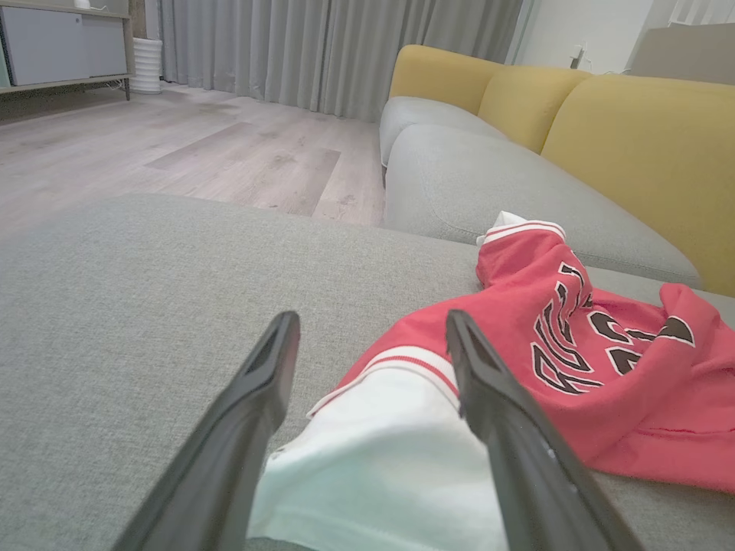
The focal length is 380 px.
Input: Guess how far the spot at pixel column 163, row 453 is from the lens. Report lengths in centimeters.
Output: roughly 17.3 centimeters
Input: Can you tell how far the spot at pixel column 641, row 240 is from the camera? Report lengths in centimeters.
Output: roughly 69.4 centimeters
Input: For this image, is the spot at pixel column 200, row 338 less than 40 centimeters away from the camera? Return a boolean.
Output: true
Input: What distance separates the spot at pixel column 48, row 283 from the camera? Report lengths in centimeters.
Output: roughly 26.4 centimeters
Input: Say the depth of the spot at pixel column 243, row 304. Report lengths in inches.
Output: roughly 10.7 inches
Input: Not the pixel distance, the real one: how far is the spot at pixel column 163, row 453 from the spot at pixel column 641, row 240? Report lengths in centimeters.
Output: roughly 82.0 centimeters
